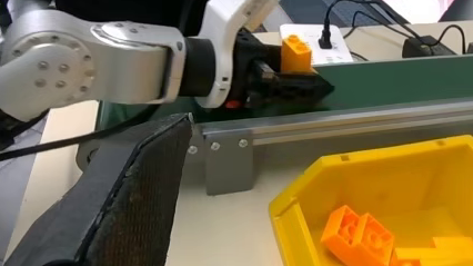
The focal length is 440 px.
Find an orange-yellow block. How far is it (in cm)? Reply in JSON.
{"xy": [356, 238], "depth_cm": 32.6}
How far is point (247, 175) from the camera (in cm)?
38.7
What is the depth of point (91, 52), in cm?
29.2
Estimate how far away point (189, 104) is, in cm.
38.3
